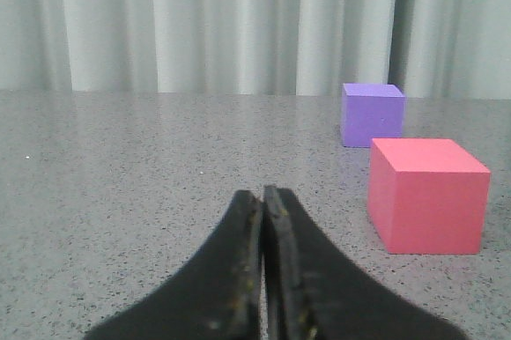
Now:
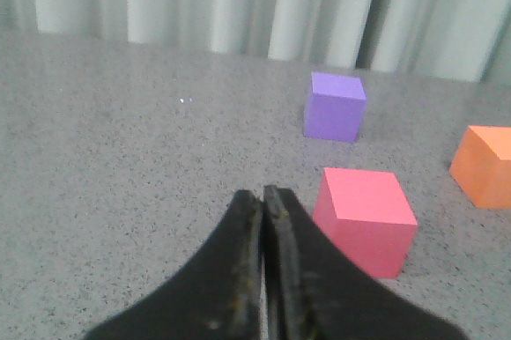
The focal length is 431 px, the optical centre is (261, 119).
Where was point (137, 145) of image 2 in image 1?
[171, 161]
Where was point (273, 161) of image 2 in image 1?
[315, 166]
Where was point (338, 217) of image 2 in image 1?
[397, 170]
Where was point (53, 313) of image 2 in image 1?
[83, 298]
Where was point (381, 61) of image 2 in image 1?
[413, 89]
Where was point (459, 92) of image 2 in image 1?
[502, 107]
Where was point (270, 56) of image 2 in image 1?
[299, 93]
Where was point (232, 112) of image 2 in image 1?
[265, 133]
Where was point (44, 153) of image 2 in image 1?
[76, 172]
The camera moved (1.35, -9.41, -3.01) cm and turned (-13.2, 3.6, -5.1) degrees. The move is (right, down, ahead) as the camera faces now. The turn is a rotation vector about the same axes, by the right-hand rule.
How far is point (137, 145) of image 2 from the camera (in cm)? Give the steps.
Same point in image 1: (171, 161)
Lens distortion: small
Corrected for the turn = (171, 161) rotated by (13.2, -3.6, 5.1) degrees = (143, 52)
Shift in y = 52 − 145 = -93 px
Pixels from centre = 52 − 119 = -67 px
Depth = (focal length × move down − pixels from centre × move ahead) / shift = (431 × (-9.41) − (-67) × (-3.01)) / (-93) = (-4055.71 − 201.67) / (-93) = -4257.38 / (-93) = 45.8 cm
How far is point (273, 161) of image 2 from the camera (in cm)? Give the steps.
Same point in image 1: (315, 166)
Lens distortion: small
Corrected for the turn = (315, 166) rotated by (13.2, -3.6, 5.1) degrees = (288, 70)
Shift in y = 70 − 161 = -91 px
Pixels from centre = 70 − 119 = -49 px
Depth = (focal length × move down − pixels from centre × move ahead) / shift = (431 × (-9.41) − (-49) × (-3.01)) / (-91) = (-4055.71 − 147.49) / (-91) = -4203.2 / (-91) = 46.2 cm
